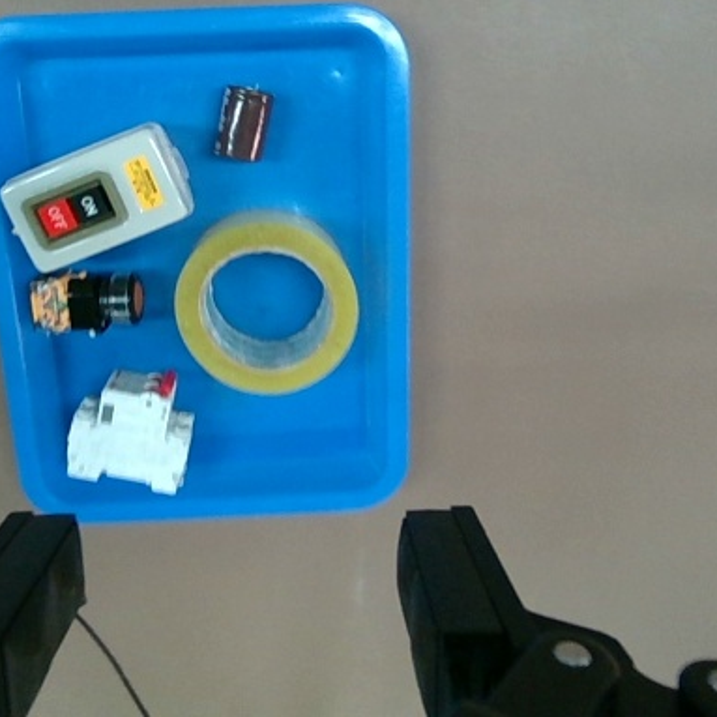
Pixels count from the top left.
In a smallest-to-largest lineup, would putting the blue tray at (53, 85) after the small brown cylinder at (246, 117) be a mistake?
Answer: No.
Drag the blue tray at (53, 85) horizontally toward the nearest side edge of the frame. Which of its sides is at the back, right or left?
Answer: Right.
